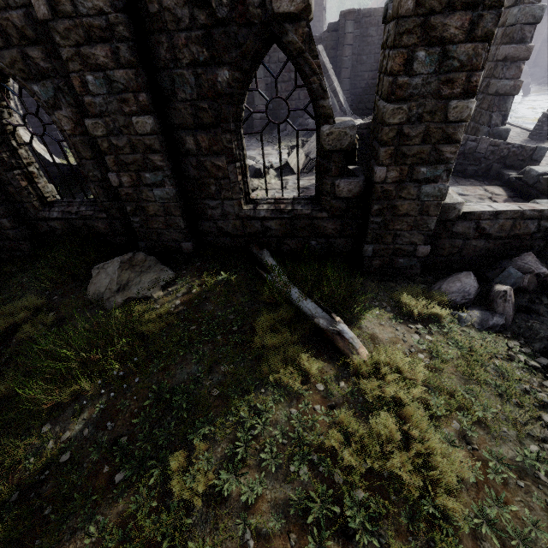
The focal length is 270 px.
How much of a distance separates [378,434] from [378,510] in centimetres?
77

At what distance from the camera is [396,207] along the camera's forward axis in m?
5.43

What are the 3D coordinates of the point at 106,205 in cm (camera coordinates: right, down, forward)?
(-401, -165, 657)

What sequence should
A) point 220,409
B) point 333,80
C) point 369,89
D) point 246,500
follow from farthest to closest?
point 369,89 > point 333,80 > point 220,409 > point 246,500

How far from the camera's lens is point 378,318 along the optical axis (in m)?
5.20

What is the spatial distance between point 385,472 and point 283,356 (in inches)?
74.4

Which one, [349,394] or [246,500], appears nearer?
[246,500]

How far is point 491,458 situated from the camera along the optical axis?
3248 mm

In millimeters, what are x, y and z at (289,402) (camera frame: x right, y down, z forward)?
(218, 1776, 3775)

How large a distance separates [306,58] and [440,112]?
2.34 m

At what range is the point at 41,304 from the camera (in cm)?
581

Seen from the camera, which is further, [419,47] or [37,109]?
[37,109]

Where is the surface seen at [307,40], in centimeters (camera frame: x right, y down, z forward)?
(53, -367, 430)

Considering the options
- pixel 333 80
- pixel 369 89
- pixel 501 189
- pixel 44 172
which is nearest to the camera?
pixel 501 189

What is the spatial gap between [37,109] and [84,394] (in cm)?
593

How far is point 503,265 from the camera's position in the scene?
5.84m

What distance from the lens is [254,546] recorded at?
2.70 meters

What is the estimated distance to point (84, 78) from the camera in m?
4.70

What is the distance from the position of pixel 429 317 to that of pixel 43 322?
761 centimetres

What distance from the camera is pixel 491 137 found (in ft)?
32.9

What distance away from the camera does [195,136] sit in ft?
17.6

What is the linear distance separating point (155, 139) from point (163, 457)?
5180mm

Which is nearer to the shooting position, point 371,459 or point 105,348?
point 371,459
